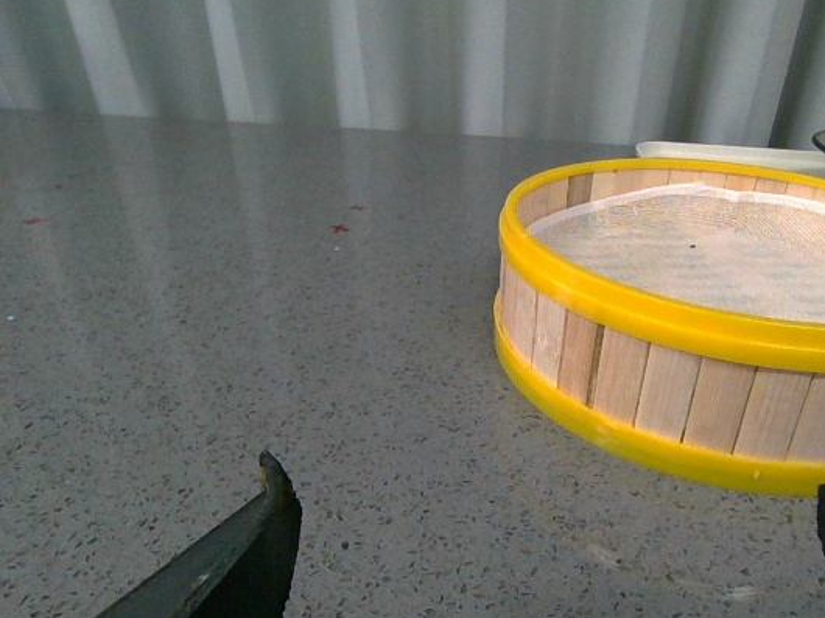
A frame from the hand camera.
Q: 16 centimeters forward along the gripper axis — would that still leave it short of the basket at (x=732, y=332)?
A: No
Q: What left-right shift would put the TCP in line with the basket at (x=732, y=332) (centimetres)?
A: For the basket at (x=732, y=332): 7 centimeters right.
